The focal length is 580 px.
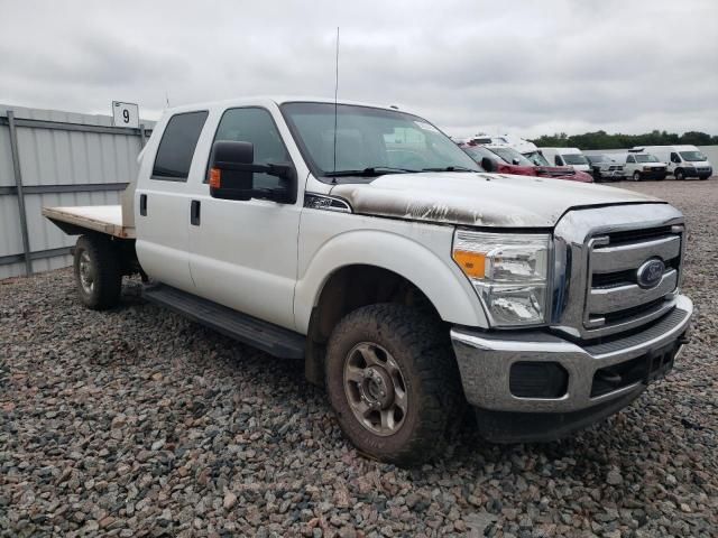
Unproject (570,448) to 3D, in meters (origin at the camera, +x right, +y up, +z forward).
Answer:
(1.17, -1.00, 3.19)

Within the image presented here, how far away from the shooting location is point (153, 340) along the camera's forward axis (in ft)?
16.6

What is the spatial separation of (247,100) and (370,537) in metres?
2.86

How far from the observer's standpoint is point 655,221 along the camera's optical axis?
2.80 m

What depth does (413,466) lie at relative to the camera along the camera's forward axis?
2.92 m

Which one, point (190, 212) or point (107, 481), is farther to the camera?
point (190, 212)

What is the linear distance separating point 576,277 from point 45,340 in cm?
460

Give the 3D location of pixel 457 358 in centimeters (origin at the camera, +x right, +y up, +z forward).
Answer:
(43, -39, 255)

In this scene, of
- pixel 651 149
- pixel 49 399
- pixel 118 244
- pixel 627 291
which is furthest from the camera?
pixel 651 149

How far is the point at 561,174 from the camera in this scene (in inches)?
672

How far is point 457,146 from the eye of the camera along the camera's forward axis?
4.47 metres

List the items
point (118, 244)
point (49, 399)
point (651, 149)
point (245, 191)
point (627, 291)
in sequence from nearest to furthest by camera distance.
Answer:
point (627, 291) → point (245, 191) → point (49, 399) → point (118, 244) → point (651, 149)

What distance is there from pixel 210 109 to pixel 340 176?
4.97ft

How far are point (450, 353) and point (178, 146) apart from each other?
2.90 m

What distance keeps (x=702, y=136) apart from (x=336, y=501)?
214 feet

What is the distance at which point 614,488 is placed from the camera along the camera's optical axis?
111 inches

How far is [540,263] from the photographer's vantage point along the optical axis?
245cm

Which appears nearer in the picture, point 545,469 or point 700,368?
point 545,469

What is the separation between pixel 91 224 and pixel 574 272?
4644 millimetres

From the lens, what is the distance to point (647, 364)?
271 cm

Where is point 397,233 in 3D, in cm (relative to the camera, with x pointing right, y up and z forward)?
(19, 17, 279)

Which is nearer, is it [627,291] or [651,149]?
[627,291]

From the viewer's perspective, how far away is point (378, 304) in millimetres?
2996
